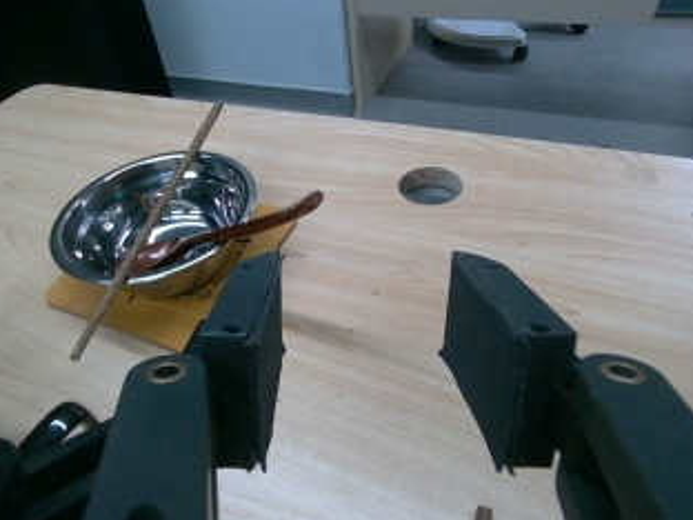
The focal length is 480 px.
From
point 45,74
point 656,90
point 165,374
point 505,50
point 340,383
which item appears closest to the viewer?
point 165,374

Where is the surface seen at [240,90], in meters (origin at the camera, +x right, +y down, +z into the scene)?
(-0.396, -0.637, 1.788)

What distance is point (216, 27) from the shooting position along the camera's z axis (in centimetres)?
164.0

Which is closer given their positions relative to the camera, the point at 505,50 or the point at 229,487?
the point at 229,487

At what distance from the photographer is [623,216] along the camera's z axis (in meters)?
0.342

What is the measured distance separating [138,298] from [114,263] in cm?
3.2

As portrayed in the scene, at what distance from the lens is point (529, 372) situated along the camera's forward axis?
72 mm

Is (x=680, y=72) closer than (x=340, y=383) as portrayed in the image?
No

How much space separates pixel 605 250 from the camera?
321mm

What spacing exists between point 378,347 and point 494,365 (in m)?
0.204

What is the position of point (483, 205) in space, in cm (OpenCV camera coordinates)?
(10.1, -4.0, 36.3)

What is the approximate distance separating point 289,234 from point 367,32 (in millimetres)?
1407

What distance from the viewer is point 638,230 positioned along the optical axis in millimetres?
331

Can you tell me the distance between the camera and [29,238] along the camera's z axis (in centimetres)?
38.1

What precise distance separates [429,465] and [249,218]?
0.173 metres

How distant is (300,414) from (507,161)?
267 millimetres

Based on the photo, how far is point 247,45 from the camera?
5.402 feet

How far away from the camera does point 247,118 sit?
48.9cm

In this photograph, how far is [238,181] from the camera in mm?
329

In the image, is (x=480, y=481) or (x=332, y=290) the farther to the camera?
(x=332, y=290)

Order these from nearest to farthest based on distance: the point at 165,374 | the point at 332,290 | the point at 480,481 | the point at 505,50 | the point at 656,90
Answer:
the point at 165,374
the point at 480,481
the point at 332,290
the point at 656,90
the point at 505,50

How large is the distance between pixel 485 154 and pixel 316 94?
1.384 metres

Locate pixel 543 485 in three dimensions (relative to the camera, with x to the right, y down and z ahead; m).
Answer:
(0.089, 0.102, 0.222)
